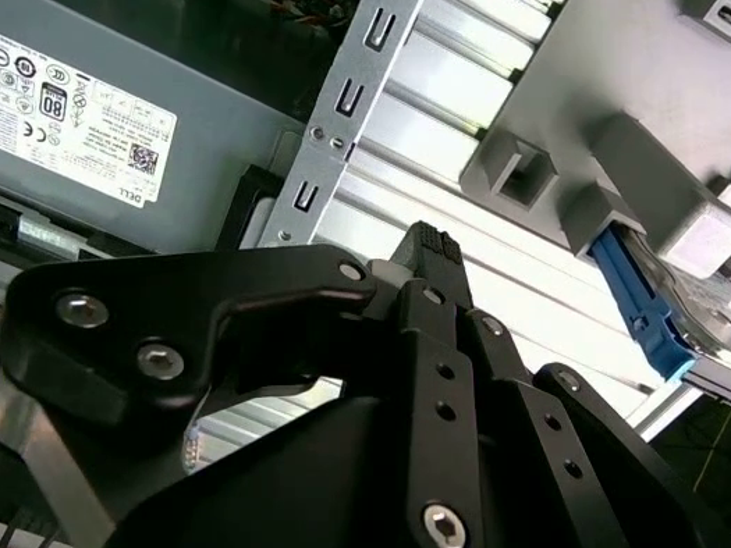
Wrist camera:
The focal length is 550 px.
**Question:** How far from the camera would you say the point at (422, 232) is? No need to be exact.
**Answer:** 16 cm.

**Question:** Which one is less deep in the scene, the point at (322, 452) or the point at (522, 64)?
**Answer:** The point at (322, 452).

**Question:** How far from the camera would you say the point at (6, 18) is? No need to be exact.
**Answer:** 19 cm.

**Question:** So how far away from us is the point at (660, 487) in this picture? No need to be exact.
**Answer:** 9 cm.

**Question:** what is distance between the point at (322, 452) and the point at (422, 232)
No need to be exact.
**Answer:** 9 cm.

